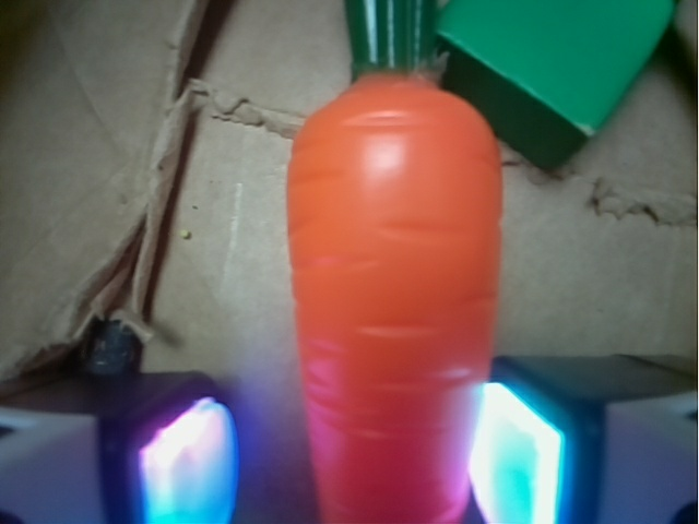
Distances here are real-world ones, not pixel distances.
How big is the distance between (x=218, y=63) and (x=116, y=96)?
2.5 centimetres

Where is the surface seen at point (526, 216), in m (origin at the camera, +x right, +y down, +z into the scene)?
(0.041, -0.011, 0.075)

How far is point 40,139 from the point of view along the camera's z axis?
0.257 feet

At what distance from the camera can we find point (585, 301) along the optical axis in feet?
0.242

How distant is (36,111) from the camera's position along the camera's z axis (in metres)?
0.079

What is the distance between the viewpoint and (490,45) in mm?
58

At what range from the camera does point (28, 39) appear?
0.259ft

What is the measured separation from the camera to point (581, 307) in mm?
74

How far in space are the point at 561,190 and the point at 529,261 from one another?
0.017 meters

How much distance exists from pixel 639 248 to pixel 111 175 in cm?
11.6

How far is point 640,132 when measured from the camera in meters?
0.072

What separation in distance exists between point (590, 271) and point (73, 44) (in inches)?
5.06

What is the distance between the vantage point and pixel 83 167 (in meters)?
0.078

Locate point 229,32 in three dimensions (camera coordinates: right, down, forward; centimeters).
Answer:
(-2.4, -5.5, 8.0)

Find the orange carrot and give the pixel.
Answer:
[393,274]
